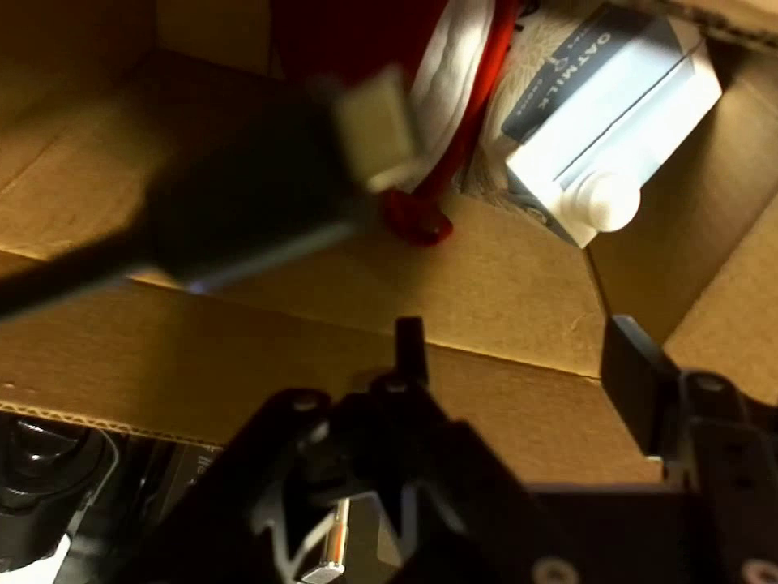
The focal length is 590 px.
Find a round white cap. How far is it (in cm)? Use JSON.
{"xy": [604, 201], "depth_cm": 25.1}
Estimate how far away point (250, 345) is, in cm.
23.7
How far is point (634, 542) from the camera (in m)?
0.085
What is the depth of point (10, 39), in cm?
25.3
